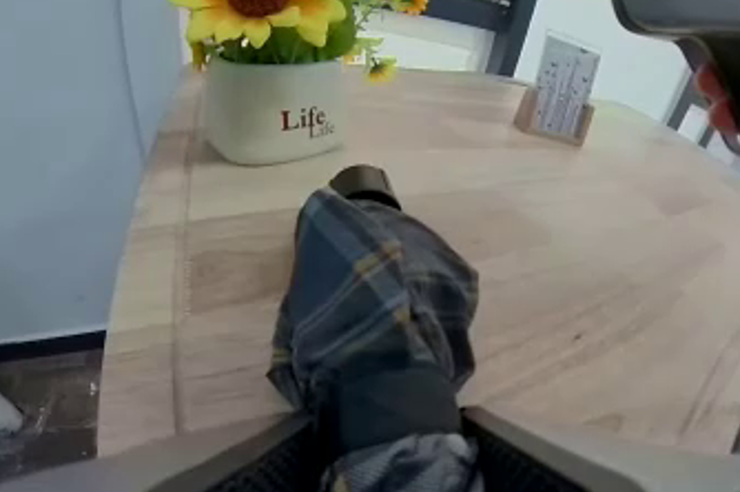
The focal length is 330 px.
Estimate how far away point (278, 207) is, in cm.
21.1
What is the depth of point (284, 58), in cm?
21.5
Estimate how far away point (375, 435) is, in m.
0.082
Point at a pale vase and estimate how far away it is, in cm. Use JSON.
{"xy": [264, 111], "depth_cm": 22.4}
